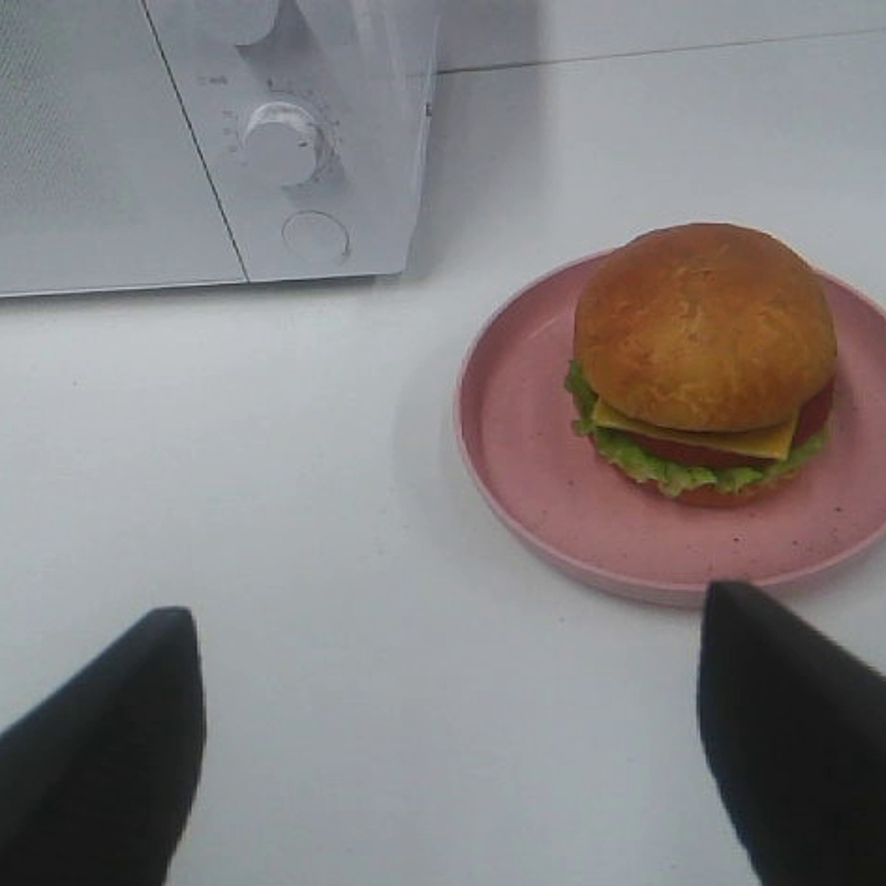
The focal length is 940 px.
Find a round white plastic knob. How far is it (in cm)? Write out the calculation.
Pixel: (288, 149)
Edges: (252, 113), (314, 175)
Apparent size = sqrt((314 - 252)^2 + (175 - 113)^2) = 88 px
Physical size ≈ 4.0 cm
Depth = focal length * physical size / apparent size = 940 * 4.0 / 88 = 42.7 cm
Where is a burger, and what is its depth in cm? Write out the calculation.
Pixel: (704, 338)
Edges: (683, 503), (721, 224)
Apparent size = sqrt((721 - 683)^2 + (503 - 224)^2) = 282 px
Physical size ≈ 11.8 cm
Depth = focal length * physical size / apparent size = 940 * 11.8 / 282 = 39.3 cm
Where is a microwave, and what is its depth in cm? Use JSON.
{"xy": [29, 145], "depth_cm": 47.1}
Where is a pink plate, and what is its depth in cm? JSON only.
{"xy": [642, 545], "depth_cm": 40.8}
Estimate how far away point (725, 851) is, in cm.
33.0
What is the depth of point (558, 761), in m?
0.357
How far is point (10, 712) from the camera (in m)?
0.397
